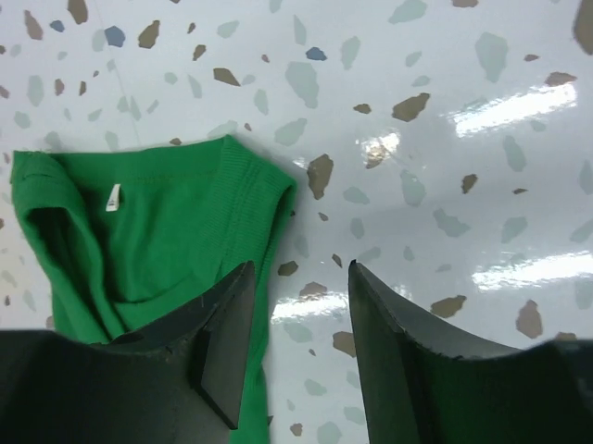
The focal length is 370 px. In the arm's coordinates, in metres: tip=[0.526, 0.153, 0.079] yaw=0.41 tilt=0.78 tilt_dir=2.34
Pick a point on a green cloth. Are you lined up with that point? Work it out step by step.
Green cloth: at (205, 207)
Where the gripper would land if lowered straight down: (338, 243)
Gap right in the picture ≈ -0.081 m
Gap up in the picture ≈ 0.019 m
Picture right, in the arm's axes = (cos(yaw), sin(yaw)) = (cos(0.41), sin(0.41)) = (0.917, 0.399)
Picture up, in the arm's axes = (-sin(yaw), cos(yaw)) = (-0.399, 0.917)
Move = gap right × picture right + gap up × picture up = -0.081 × (0.917, 0.399) + 0.019 × (-0.399, 0.917) = (-0.082, -0.015) m
Goal = tip + move = (0.526, 0.153) + (-0.082, -0.015) = (0.444, 0.138) m
Distance to move = √((-0.082)² + (-0.015)²) = 0.083 m
Lined up (within 0.02 m)? 0.083 ≥ 0.02, so no
